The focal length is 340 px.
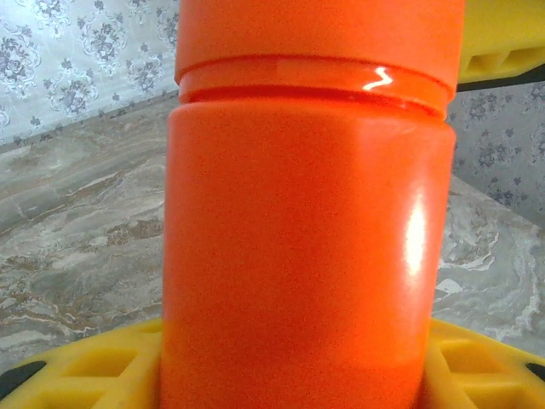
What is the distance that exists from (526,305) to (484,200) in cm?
18.6

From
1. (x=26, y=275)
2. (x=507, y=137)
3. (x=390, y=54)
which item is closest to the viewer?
(x=390, y=54)

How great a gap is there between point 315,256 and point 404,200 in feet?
0.053

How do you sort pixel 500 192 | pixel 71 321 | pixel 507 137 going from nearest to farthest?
pixel 71 321 < pixel 507 137 < pixel 500 192

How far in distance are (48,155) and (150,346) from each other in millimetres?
454

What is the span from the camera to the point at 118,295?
12.53 inches

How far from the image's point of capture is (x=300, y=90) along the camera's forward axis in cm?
4.9

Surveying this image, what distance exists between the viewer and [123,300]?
12.42 inches

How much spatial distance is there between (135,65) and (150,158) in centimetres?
16.3

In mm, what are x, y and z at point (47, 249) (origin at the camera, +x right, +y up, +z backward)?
(-233, -45, -336)

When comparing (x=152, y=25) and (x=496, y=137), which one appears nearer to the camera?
(x=152, y=25)

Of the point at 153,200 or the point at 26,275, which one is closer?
the point at 26,275

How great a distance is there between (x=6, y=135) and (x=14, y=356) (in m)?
0.295

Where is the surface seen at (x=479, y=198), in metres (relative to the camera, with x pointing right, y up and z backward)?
(0.326, 0.011, -0.533)

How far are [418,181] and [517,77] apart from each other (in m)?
0.097

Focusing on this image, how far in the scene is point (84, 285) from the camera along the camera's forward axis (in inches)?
12.55

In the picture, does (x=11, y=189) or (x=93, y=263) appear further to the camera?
(x=11, y=189)

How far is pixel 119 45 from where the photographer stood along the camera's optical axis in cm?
47.1

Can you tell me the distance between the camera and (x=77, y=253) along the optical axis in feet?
1.115

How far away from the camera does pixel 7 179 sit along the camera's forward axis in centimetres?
38.6

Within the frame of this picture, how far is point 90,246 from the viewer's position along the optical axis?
347 millimetres

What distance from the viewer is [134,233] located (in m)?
0.369

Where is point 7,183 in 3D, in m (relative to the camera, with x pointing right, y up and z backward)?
(-0.312, 0.025, -0.382)
